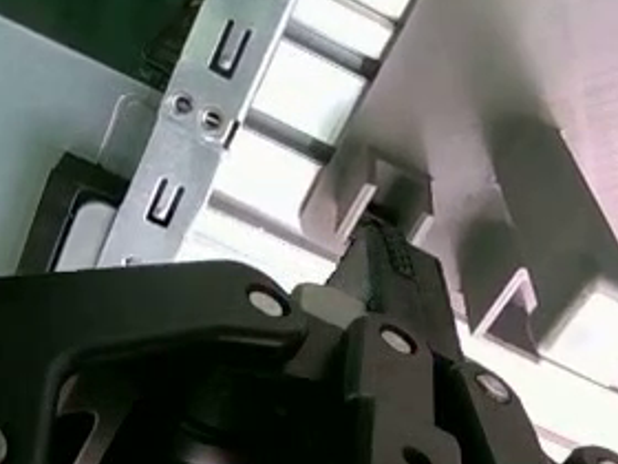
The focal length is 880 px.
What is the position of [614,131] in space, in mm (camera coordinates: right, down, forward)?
(122, -40, 354)

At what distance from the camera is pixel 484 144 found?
359 mm

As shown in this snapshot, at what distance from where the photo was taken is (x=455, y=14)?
34.0 cm

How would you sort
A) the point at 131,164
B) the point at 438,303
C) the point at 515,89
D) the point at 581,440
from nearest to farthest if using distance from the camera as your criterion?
the point at 438,303 < the point at 131,164 < the point at 515,89 < the point at 581,440

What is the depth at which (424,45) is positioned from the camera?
0.345 m

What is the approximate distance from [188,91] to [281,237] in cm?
20.6

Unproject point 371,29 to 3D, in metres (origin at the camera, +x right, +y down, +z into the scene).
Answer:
(0.024, -0.077, 0.349)

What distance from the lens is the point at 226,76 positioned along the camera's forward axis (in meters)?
0.184

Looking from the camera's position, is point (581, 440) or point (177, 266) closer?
point (177, 266)

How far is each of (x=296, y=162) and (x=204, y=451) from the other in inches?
10.73

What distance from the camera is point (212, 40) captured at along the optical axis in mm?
181

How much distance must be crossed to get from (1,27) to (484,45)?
7.91 inches

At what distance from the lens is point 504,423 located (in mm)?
116

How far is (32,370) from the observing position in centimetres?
8.5

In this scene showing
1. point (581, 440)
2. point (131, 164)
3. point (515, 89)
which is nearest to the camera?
point (131, 164)

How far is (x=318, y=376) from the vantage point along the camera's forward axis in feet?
0.371

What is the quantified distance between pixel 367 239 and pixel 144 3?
0.197 meters

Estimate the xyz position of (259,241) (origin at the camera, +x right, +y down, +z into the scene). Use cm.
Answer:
(-2.2, 0.5, 39.0)

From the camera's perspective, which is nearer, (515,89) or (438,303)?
(438,303)

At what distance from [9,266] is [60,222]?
27 mm

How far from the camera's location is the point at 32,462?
74 millimetres

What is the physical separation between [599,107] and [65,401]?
0.302 m
